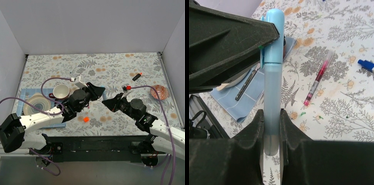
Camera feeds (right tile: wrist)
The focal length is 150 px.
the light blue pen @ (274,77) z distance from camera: 5 in
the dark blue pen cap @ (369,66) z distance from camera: 11 in
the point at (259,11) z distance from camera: 27 in
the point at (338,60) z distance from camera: 14 in
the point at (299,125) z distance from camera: 13 in
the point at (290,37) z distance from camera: 18 in
